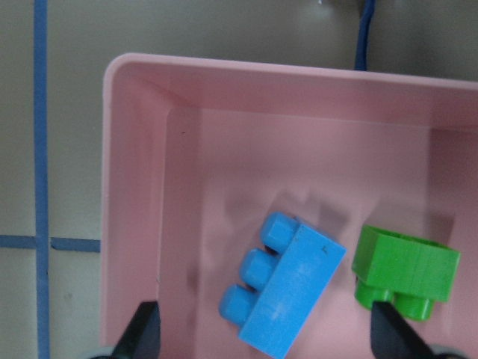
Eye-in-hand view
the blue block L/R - right
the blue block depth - 24.8 cm
